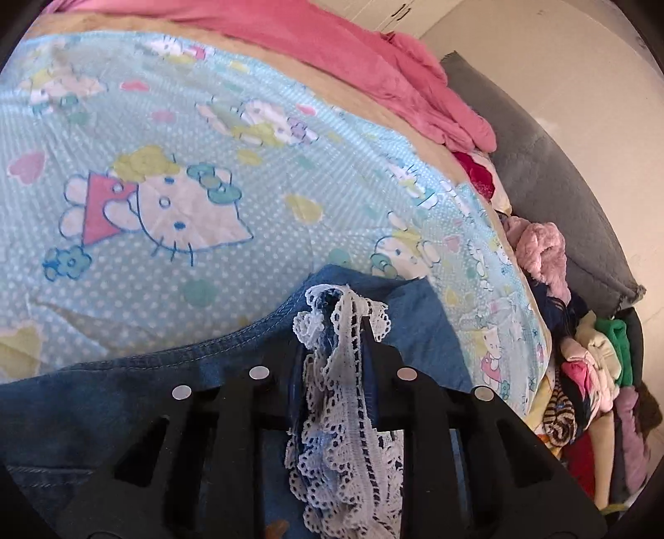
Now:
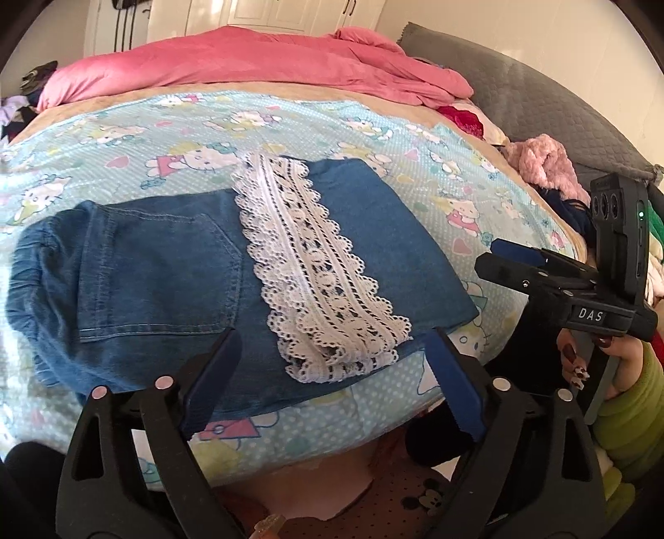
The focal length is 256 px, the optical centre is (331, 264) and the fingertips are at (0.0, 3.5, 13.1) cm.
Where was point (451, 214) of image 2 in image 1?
[484, 359]
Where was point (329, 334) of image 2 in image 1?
out of view
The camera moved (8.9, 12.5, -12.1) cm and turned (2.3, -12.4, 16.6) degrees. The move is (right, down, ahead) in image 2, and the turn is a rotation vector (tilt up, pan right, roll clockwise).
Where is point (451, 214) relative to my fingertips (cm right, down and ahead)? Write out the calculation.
Match in image 1: (484, 359)
Lens distortion: too large to triangulate
Depth ≈ 31.8 cm
Right of the camera ≈ 16.3 cm
Down from the camera ≈ -6.8 cm
From the fingertips = (right, down, depth) - fingertips = (16.3, -6.8, 31.8) - (0.0, 3.5, 13.1) = (16.3, -10.3, 18.7) cm
Would closing now pinch that exact spot? no
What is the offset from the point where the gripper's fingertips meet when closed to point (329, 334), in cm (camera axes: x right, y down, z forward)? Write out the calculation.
Match in image 1: out of view, so can't triangulate
Depth ≈ 14.1 cm
Right of the camera = (x - centre x) * depth / focal length = (329 - 331) * 14.1 / 256 = -0.1 cm
Down from the camera = (y - centre y) * depth / focal length = (334 - 264) * 14.1 / 256 = 3.9 cm
From the fingertips = (right, down, depth) - fingertips = (-0.1, 3.9, 14.1) - (0.0, 3.5, 13.1) = (-0.1, 0.4, 1.0) cm
Would closing now pinch that exact spot? maybe
